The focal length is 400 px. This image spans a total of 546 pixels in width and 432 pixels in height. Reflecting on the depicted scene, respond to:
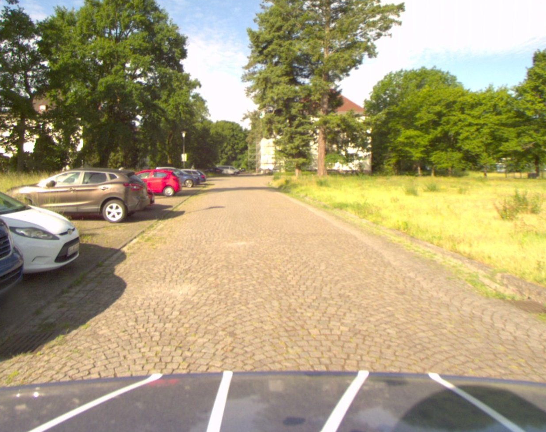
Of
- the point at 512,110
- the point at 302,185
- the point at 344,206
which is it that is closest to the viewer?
the point at 344,206

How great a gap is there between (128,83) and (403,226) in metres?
43.4

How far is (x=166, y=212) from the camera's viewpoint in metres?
14.7

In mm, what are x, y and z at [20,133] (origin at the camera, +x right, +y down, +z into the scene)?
(-26869, -8625, 39057)

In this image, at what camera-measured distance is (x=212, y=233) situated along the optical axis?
10.2m

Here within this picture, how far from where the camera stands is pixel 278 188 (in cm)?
3154

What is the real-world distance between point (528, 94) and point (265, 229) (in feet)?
104

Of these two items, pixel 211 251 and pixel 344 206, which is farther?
pixel 344 206

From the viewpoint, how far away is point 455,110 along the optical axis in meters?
46.2

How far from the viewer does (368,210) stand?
44.9 feet

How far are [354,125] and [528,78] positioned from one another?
14482 mm

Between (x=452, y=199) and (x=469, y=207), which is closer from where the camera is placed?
(x=469, y=207)

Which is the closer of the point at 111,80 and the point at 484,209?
the point at 484,209

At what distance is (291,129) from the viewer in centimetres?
4245

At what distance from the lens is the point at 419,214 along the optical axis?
14.4 metres

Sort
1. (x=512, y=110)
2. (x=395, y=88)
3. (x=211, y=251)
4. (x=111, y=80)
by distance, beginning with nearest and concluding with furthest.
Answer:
(x=211, y=251)
(x=512, y=110)
(x=111, y=80)
(x=395, y=88)

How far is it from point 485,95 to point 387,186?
983 inches

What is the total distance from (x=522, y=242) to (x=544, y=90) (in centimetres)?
3432

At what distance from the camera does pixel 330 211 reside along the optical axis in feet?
51.8

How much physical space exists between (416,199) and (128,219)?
1348cm

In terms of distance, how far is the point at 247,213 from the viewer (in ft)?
46.9

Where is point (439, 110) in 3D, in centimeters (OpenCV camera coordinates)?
(1837, -1195, 4645)

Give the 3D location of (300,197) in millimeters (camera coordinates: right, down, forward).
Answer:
(1405, -1063, 22485)
